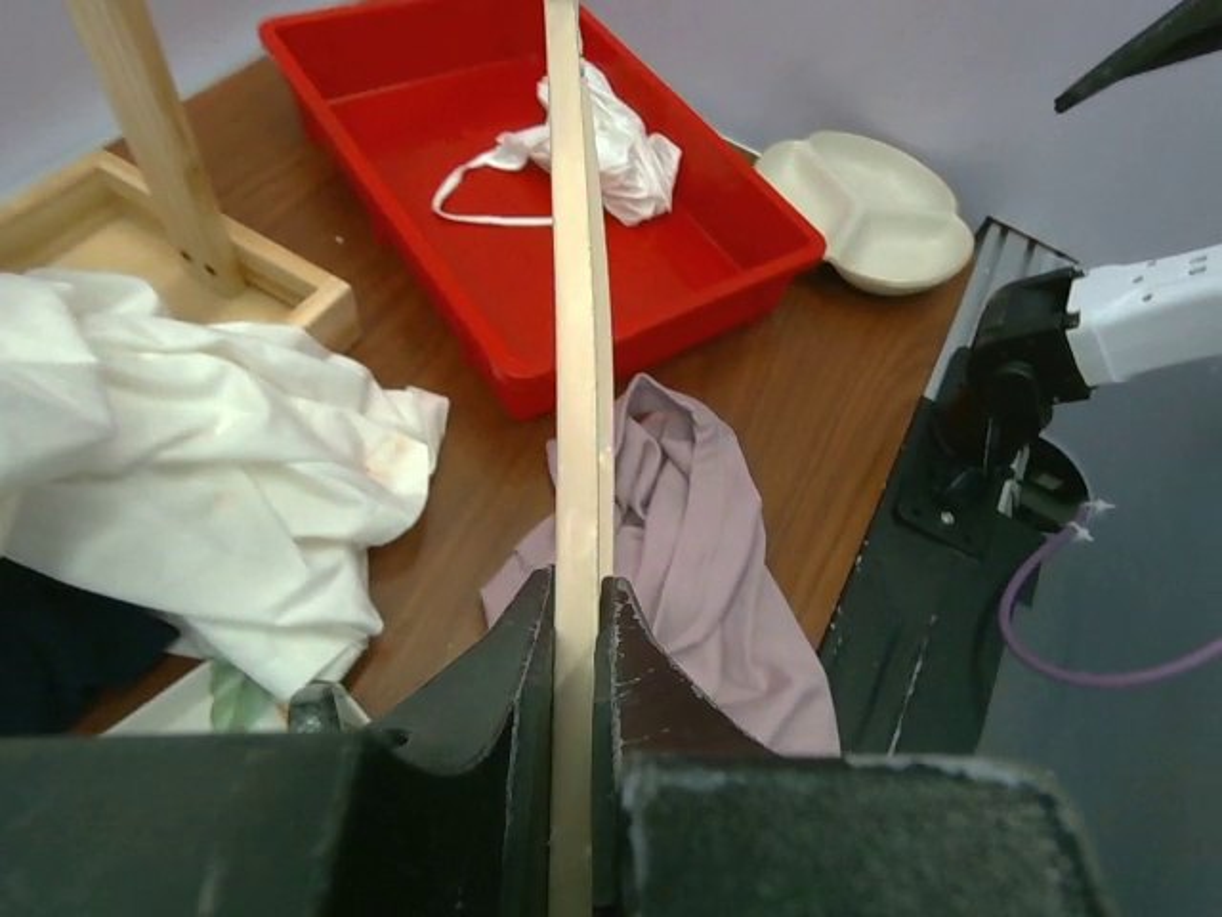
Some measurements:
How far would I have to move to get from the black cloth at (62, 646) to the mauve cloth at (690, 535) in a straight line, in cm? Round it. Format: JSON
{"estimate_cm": 34}

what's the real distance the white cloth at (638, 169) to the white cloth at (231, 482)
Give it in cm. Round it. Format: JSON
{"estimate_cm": 42}

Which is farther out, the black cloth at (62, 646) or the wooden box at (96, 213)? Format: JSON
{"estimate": "wooden box"}

